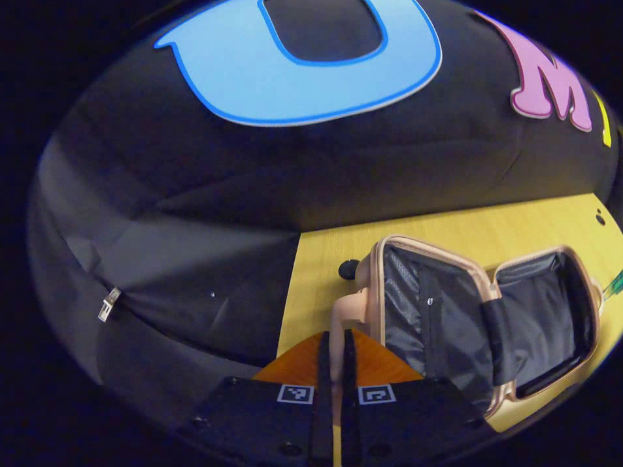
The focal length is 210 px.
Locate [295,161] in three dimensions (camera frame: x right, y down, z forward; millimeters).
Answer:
(-24, -113, 271)

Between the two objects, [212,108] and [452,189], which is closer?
[212,108]

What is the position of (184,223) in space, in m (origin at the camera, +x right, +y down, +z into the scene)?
(-0.265, -0.026, 0.378)

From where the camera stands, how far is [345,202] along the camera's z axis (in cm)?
37.3

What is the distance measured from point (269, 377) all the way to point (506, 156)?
433 millimetres

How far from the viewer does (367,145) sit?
245mm

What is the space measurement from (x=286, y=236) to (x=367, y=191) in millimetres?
250

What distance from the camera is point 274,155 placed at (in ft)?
0.850

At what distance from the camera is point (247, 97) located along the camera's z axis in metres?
0.170

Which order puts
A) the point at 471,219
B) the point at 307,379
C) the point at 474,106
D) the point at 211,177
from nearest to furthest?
1. the point at 307,379
2. the point at 474,106
3. the point at 211,177
4. the point at 471,219

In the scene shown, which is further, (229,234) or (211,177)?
(229,234)

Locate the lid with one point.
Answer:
[427,305]

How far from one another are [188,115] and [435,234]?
504 mm

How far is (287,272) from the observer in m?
0.551

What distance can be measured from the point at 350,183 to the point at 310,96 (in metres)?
0.174

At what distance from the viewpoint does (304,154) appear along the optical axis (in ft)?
0.853

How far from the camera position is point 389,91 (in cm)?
16.3

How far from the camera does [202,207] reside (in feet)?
1.157
